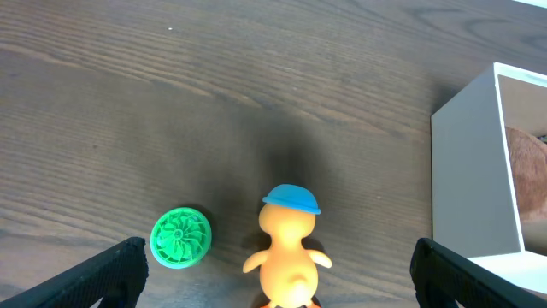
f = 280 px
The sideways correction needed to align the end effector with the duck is 1 cm to the right.
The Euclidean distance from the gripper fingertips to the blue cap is 15 cm.
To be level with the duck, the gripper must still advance 8 cm.
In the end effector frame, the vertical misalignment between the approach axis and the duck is 11 cm down.
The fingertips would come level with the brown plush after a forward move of 16 cm.
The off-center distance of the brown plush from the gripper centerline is 23 cm to the right.
